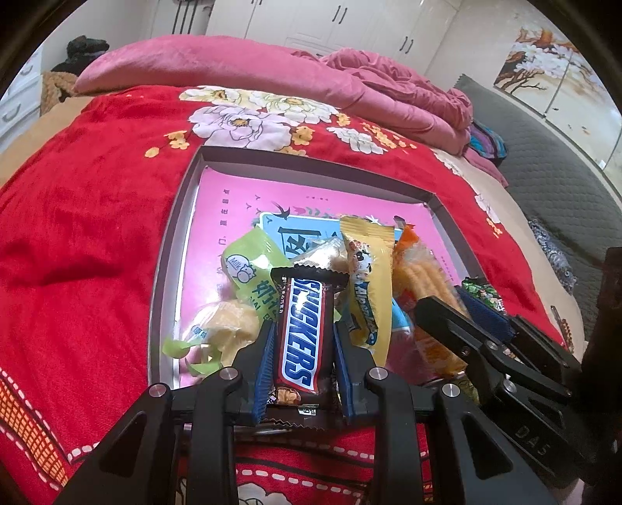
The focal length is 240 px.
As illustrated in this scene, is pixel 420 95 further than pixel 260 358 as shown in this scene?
Yes

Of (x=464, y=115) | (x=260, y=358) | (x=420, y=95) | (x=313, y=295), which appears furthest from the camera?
(x=464, y=115)

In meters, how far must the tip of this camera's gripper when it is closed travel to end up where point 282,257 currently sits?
0.044

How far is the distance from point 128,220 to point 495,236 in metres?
0.548

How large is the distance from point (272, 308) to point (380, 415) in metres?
0.081

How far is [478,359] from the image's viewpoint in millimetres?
84

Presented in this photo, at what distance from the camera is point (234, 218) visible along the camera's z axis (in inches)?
7.46

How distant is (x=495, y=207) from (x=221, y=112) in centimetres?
78.0

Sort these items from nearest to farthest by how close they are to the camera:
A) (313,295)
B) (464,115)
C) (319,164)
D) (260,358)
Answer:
(260,358) < (313,295) < (319,164) < (464,115)

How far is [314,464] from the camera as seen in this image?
0.341ft

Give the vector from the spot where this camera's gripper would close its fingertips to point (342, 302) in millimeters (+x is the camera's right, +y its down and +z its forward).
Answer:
(22, -13, 14)

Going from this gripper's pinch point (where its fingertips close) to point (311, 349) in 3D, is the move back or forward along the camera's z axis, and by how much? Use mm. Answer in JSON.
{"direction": "back", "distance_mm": 31}

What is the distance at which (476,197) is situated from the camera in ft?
1.410

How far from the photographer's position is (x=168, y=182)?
0.614 ft

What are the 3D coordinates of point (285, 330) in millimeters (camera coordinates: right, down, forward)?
(-10, 28, 104)

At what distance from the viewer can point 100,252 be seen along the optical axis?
0.130m

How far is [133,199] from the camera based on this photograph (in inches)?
6.39

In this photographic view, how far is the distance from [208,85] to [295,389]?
557 millimetres

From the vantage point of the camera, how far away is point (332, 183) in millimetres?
255

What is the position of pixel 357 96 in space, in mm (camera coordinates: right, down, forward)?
(130, -441, 499)

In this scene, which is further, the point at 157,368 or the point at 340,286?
the point at 340,286

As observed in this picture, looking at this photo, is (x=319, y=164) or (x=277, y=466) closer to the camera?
(x=277, y=466)

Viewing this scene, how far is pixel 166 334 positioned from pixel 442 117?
41.49 inches

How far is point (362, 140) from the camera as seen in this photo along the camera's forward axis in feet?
1.172

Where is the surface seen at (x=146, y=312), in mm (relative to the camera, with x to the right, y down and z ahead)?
(-102, 29, 126)

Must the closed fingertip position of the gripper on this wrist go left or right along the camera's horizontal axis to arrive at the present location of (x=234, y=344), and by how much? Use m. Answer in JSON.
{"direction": "left", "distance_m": 0.035}

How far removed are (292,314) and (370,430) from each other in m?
0.096
